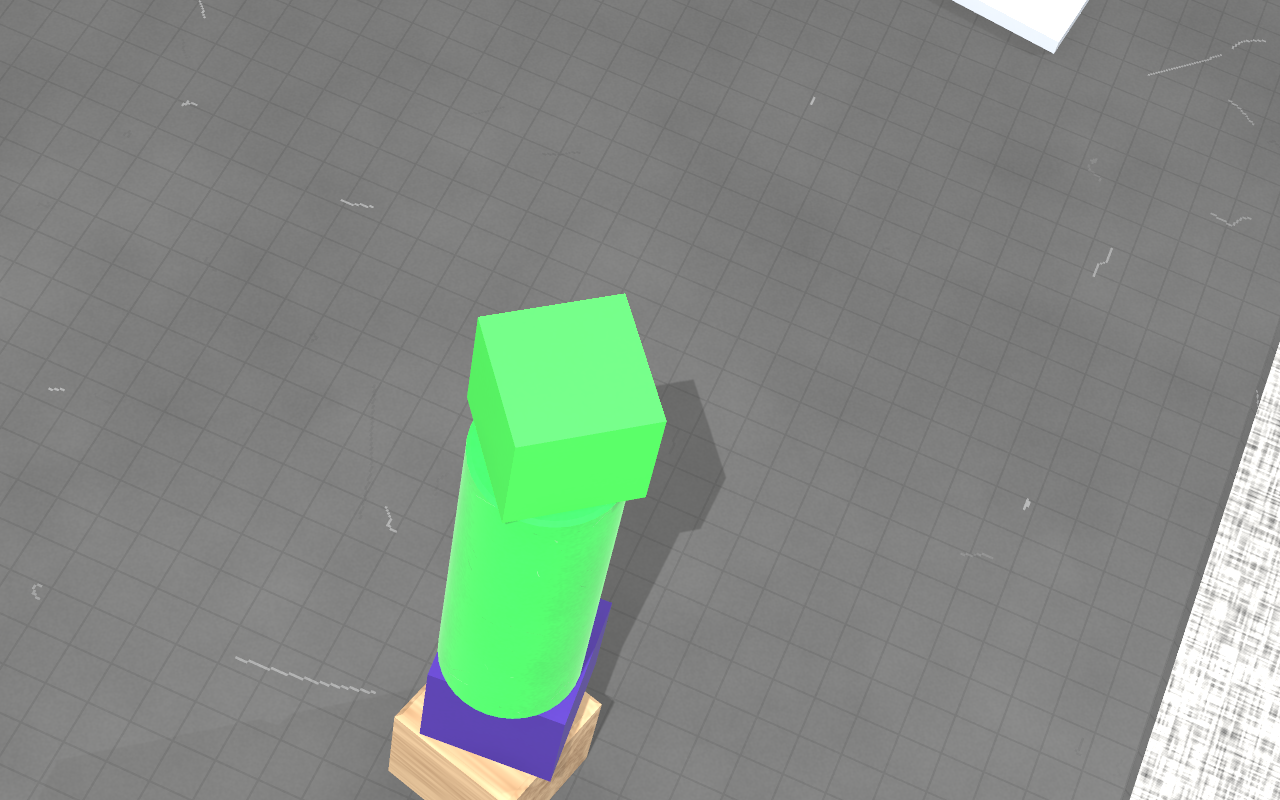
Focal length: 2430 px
<question>What's the range from the camera to the block at (564, 407) in inches? Number only.</question>
<answer>15.3</answer>
<question>How far off is pixel (811, 160) from whoever took this picture in inches? Number only.</question>
<answer>25.0</answer>
<question>What's the depth to pixel (507, 525) in inches? Number only.</question>
<answer>16.2</answer>
